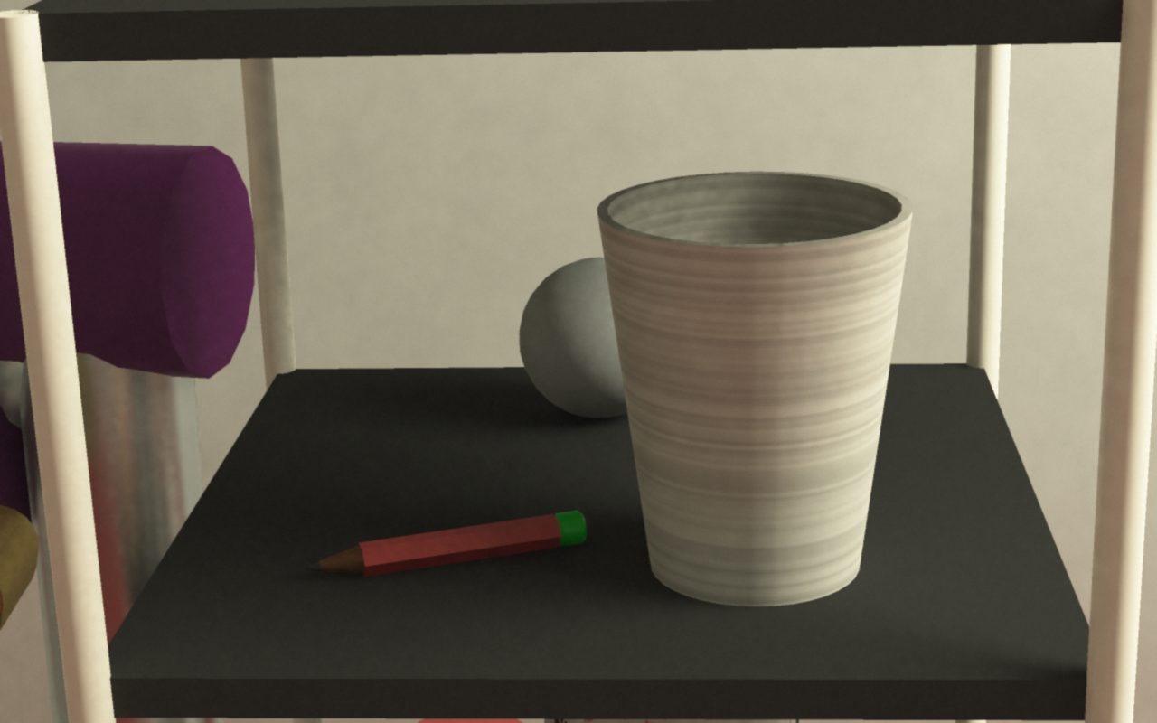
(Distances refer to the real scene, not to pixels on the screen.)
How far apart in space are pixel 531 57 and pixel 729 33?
772 mm

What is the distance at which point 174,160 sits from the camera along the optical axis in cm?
80.6

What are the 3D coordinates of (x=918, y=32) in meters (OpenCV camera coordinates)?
(0.080, -0.077, 0.486)

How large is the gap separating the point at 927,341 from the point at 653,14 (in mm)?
798

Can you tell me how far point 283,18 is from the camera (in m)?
0.49

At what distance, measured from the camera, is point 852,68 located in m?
1.22

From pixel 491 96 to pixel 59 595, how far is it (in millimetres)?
762

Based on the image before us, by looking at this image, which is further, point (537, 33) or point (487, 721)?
point (487, 721)

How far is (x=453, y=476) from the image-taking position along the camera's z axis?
2.250 feet

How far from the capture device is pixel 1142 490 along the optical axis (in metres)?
0.51

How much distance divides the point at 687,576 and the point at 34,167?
21.3 centimetres

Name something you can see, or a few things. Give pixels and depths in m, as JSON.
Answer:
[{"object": "cup", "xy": [755, 371], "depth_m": 0.552}]

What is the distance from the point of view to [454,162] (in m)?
1.28

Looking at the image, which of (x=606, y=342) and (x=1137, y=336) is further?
(x=606, y=342)

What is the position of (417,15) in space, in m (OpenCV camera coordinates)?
(-0.038, -0.082, 0.492)

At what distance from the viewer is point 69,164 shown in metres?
0.81

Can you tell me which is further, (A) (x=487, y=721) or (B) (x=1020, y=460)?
(A) (x=487, y=721)

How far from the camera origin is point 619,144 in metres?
1.26
